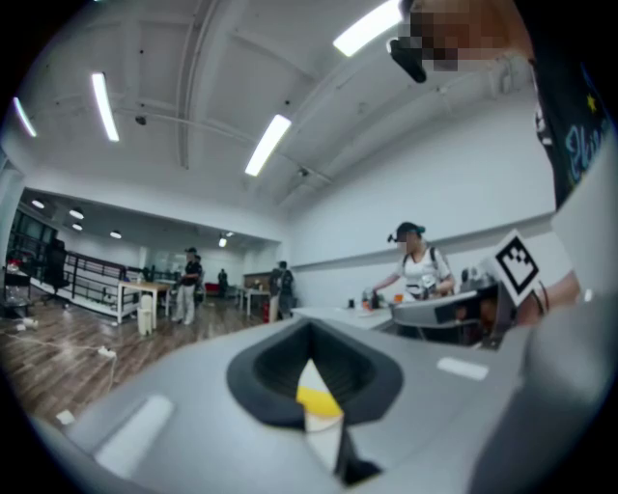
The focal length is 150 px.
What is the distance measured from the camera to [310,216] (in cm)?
326.6

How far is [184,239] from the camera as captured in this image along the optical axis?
5386mm

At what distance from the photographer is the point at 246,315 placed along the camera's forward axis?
12.899ft

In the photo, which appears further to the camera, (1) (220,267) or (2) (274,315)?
(1) (220,267)

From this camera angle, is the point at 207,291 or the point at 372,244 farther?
the point at 207,291

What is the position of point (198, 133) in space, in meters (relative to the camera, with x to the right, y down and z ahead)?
(-2.045, -2.079, 1.867)

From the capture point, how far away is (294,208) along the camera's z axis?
3876 mm

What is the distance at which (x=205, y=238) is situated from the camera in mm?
5970

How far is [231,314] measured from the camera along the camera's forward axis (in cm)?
377.2

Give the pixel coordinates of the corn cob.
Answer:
[319,399]

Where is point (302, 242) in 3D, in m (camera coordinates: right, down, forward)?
(-0.171, -0.095, 3.349)

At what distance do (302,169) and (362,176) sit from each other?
1044 millimetres

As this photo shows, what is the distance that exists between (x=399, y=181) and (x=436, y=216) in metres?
0.72

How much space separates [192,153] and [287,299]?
362.8cm

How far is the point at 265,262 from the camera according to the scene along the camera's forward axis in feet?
17.04

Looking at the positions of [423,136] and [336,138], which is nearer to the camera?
[423,136]

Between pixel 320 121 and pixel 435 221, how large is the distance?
215.8cm

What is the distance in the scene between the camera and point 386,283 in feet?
4.75
